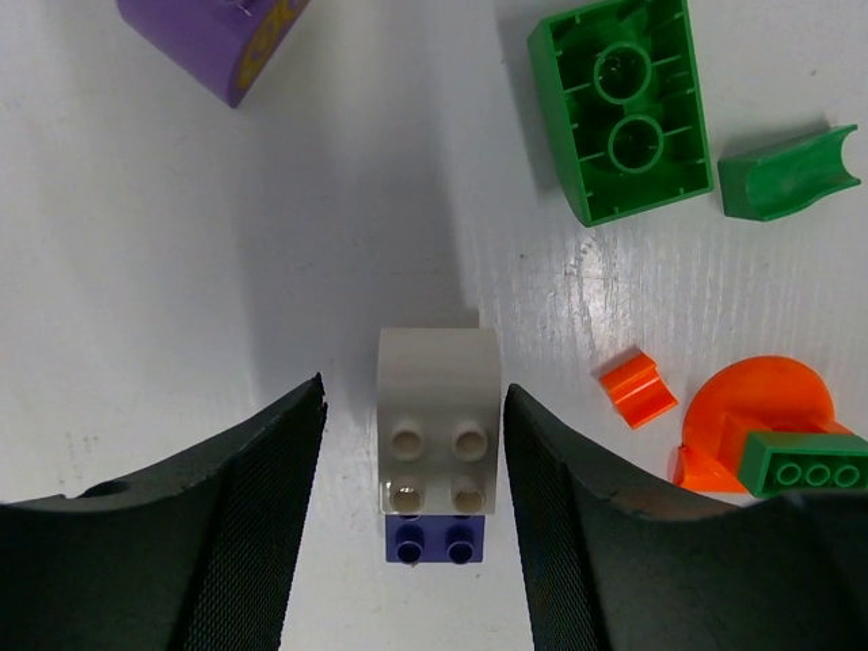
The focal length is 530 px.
Comparing the purple brick at (210, 41) with the white brick at (437, 419), the object farther away from the gripper's fingertips is the purple brick.
In image terms, the vertical direction the white brick at (437, 419) must move to reach the dark green brick at (624, 107) is up.
The sideways direction that takes the gripper away from the dark green brick at (624, 107) is left.
